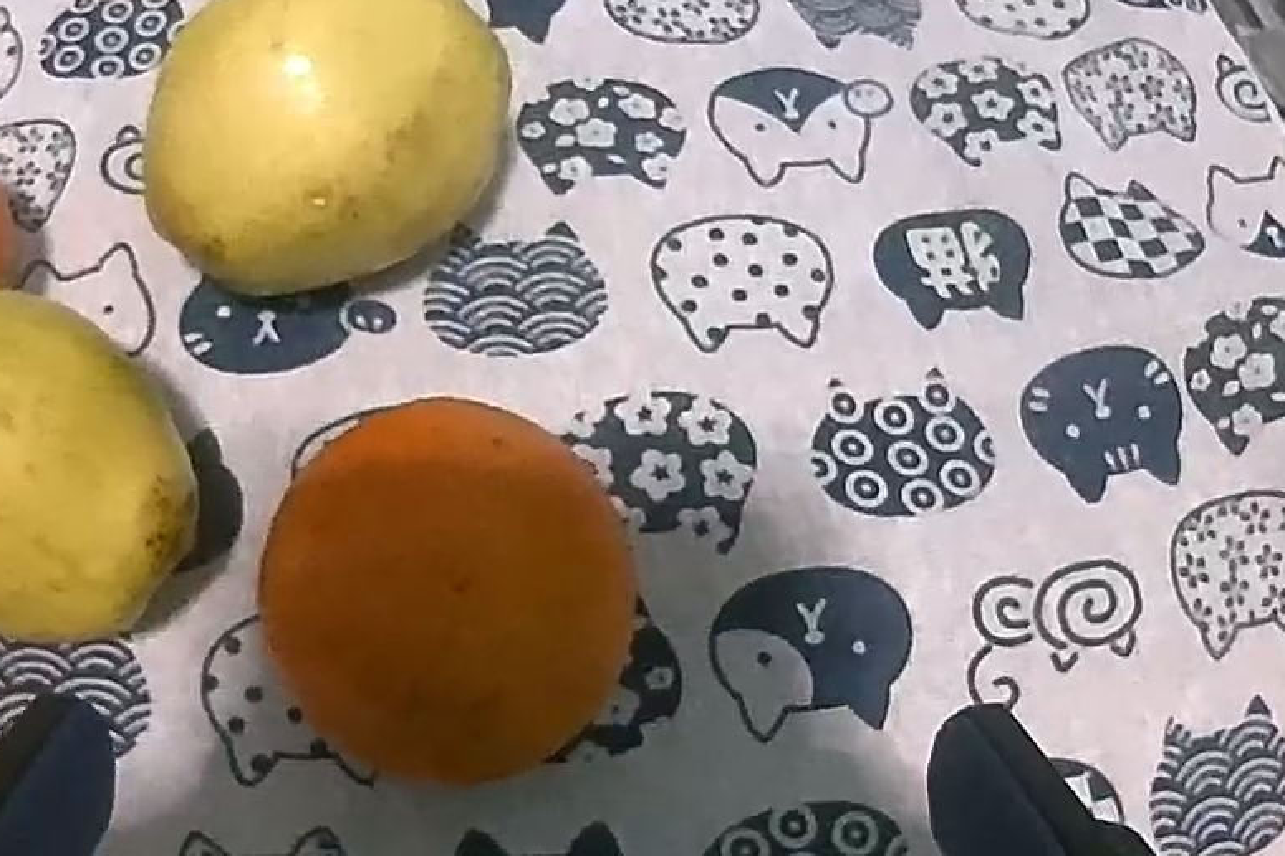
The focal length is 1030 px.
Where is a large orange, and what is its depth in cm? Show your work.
Position in the image: (444, 588)
Edges: (343, 436), (554, 752)
Span in pixels = √((554 - 343)² + (752 - 436)²) = 380 px
Actual span ≈ 6.1 cm
Depth = focal length × actual span / span in pixels = 1030 × 6.1 / 380 = 16.5 cm
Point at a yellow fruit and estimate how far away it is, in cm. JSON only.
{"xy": [325, 125], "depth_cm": 18.1}
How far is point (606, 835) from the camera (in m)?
0.178
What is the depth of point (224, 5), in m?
0.189
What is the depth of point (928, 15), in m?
0.254
